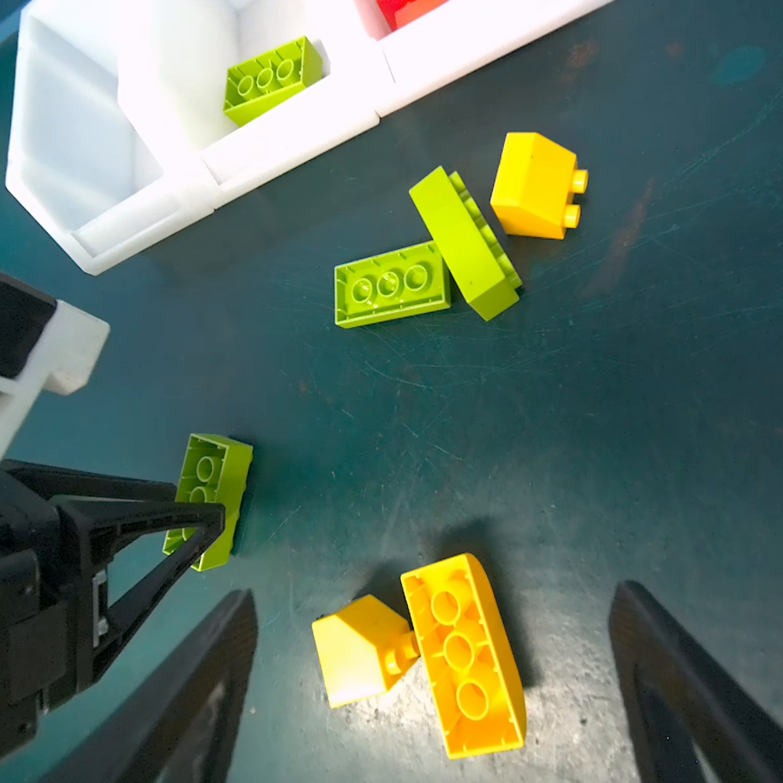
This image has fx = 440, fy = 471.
> After trading the spots of the larger yellow lego near (541, 181) and the green brick near (389, 286), which way would the green brick near (389, 286) have moved in the picture, right or left?
Right
> If a cursor moved straight across the picture from left to right, would it pass the green brick near (389, 286) before the larger yellow lego near (541, 181)?
Yes
